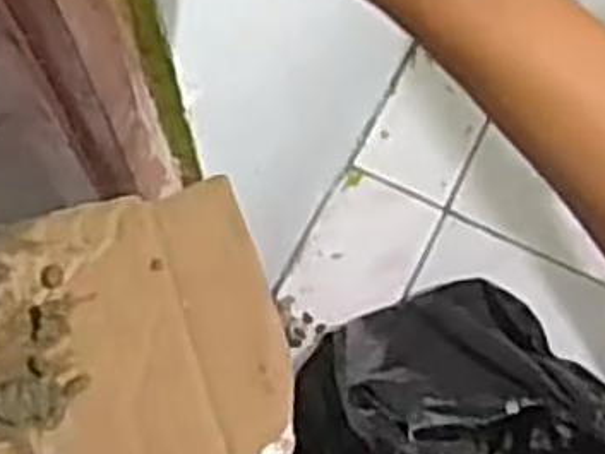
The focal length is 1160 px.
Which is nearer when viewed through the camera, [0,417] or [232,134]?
[0,417]

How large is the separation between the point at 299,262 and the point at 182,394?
1.063m

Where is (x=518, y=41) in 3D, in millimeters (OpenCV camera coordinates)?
(81, -70, 433)

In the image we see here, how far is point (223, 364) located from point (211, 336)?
0.53 inches

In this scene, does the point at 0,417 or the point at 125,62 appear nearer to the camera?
the point at 0,417

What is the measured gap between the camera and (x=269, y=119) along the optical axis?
1.469 metres

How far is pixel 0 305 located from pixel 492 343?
0.999m

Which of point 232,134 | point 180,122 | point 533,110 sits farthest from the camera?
point 232,134

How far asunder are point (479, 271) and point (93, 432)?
1104mm

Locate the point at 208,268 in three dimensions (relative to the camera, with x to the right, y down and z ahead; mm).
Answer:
(-41, 18, 508)

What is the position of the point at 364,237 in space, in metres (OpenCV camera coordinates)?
(0.084, 0.014, 1.567)

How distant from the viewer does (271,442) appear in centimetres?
46.9

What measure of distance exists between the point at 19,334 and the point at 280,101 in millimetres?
1001

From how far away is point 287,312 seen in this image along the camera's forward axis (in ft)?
4.996

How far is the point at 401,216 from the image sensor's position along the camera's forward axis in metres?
1.576

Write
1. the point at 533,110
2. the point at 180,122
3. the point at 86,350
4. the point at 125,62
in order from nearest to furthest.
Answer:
the point at 533,110, the point at 86,350, the point at 125,62, the point at 180,122

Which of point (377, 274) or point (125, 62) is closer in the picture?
point (125, 62)

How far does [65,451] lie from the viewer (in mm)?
466

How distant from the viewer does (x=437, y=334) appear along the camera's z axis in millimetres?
1444

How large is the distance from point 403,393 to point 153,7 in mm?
709

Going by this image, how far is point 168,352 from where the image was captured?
1.595ft

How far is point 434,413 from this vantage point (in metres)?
1.265

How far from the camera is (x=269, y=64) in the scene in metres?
1.444
